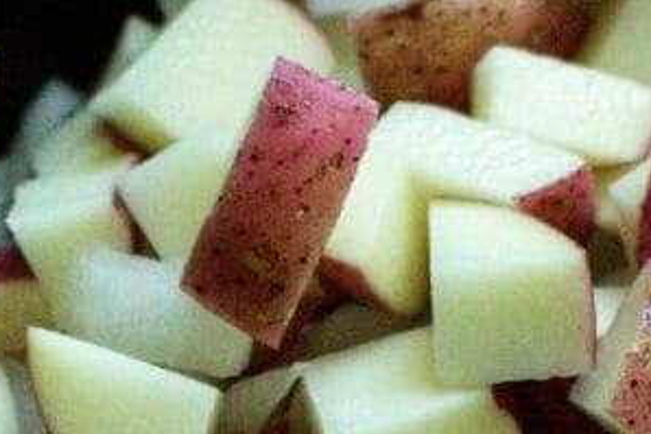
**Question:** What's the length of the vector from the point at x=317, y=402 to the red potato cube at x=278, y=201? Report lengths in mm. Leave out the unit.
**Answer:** 22

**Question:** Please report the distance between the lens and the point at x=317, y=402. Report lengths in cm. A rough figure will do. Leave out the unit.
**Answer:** 34

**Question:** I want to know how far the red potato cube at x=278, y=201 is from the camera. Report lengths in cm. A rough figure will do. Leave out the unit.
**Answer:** 33

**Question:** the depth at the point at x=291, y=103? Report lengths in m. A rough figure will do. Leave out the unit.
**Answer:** 0.33

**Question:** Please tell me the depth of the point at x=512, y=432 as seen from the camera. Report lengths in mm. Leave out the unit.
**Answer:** 338

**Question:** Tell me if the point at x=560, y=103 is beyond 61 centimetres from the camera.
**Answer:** nope

